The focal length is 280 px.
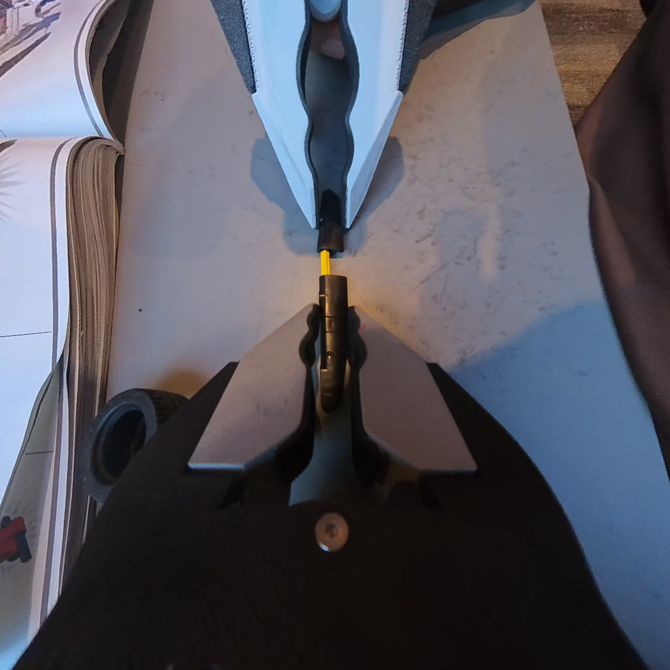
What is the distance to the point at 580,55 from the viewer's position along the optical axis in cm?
110.0

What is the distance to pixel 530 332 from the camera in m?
0.154

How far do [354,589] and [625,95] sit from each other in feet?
0.949

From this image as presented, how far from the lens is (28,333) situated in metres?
0.126

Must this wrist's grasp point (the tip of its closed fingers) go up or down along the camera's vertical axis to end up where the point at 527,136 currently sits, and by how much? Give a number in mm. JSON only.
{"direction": "up", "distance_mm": 114}

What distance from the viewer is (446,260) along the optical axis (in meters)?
0.163

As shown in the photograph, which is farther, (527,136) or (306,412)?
(527,136)

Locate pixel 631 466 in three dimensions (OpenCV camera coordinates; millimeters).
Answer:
(146, 64, 138)

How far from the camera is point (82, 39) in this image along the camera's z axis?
151mm

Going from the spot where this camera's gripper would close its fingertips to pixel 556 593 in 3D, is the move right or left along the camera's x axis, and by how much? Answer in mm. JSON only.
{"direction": "right", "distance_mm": 36}

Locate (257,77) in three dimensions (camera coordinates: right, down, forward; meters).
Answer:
(-0.034, -0.111, 0.122)

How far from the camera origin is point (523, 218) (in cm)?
17.0

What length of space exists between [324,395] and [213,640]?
0.102 metres

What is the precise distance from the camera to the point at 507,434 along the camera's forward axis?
7.1 cm

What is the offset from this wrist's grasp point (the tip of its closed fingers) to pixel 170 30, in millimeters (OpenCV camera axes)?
(-117, -202, 48)

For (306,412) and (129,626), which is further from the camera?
(306,412)

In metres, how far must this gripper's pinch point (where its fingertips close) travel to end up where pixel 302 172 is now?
0.070

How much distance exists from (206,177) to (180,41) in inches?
4.59

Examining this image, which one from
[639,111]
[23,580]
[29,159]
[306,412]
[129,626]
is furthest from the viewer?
[639,111]

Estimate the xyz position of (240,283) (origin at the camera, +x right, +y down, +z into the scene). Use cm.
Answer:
(-5.3, -2.9, 15.8)

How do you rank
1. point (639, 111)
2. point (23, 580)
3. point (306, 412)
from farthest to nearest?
point (639, 111), point (23, 580), point (306, 412)

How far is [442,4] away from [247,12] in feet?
0.590

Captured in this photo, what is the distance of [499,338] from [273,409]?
0.131m

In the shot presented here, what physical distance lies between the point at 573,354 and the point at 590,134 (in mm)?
152

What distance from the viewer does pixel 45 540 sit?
114mm

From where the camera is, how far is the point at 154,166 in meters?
0.175

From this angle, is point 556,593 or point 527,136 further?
point 527,136
